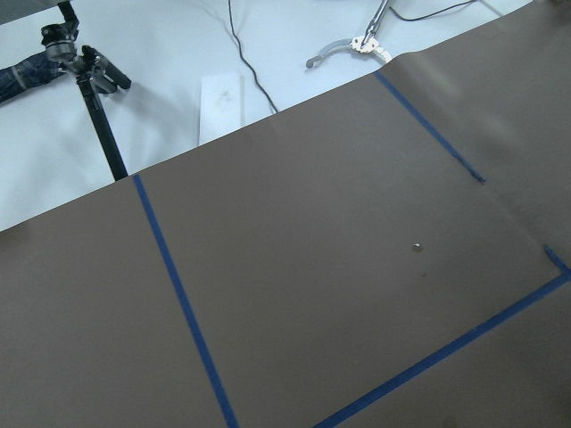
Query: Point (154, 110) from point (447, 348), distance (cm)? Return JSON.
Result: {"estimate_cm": 64.8}
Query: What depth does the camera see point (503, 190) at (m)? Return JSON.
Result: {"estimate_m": 0.534}
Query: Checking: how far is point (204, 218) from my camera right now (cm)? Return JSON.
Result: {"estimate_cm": 54.0}
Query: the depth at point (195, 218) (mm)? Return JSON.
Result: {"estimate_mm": 541}
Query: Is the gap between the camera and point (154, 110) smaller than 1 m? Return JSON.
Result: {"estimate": true}
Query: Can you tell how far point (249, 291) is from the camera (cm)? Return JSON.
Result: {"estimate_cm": 48.4}
